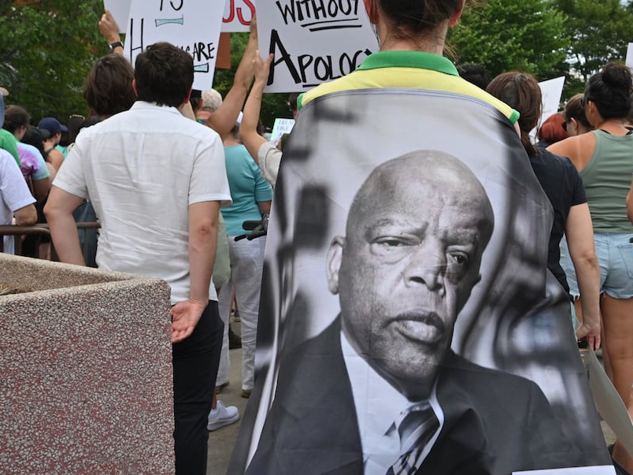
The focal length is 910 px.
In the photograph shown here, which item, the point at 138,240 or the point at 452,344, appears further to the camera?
the point at 138,240

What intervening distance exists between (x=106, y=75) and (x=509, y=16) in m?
43.8

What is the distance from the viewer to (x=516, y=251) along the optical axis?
6.33 ft

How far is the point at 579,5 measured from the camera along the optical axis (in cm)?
6421

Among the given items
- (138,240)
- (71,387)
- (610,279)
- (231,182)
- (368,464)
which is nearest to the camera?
(368,464)

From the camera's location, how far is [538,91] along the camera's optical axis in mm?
3943

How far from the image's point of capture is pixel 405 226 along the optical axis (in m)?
1.88

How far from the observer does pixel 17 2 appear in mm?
24894

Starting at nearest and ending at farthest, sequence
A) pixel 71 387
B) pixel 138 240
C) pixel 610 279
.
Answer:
pixel 71 387 < pixel 138 240 < pixel 610 279

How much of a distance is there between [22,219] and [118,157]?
191 cm

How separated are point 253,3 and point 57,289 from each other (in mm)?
3426

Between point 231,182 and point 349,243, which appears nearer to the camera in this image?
point 349,243

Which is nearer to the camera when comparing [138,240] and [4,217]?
[138,240]

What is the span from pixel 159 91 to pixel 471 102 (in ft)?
6.12

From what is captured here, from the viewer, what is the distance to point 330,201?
1.93 meters

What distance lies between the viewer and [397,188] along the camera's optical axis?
6.22 feet

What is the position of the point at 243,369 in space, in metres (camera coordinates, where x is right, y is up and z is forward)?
(-0.45, -0.83, 5.80)

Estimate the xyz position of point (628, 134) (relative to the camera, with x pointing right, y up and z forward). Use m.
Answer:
(1.65, 0.55, 4.69)

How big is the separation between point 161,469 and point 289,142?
138 cm

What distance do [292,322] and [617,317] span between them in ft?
10.3

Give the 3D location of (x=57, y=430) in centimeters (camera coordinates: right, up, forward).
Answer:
(-72, -54, 264)

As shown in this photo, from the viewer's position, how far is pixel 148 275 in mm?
3432

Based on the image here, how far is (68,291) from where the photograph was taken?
8.56 feet
